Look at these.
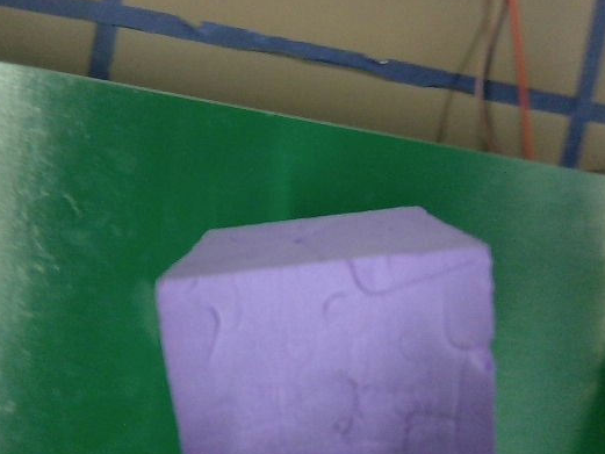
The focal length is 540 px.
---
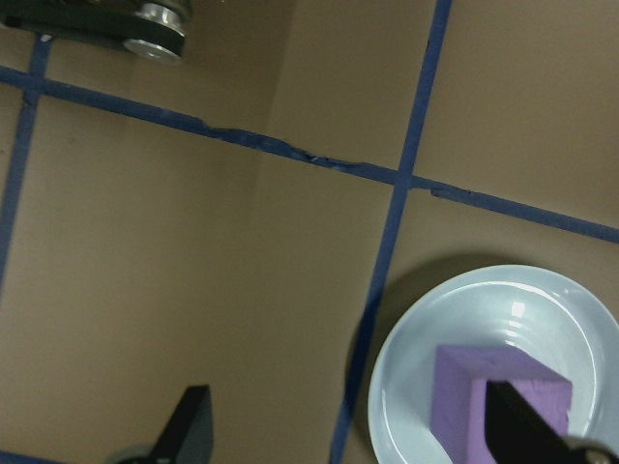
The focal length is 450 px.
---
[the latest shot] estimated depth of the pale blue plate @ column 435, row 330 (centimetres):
31.0
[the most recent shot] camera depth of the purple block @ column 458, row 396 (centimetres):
27.9
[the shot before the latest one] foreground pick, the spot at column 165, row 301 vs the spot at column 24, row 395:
spot at column 165, row 301
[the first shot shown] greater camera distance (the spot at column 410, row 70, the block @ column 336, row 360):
spot at column 410, row 70
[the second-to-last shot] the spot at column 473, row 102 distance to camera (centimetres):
27.1
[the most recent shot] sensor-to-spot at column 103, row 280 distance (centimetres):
29.5
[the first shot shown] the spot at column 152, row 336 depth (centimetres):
19.3
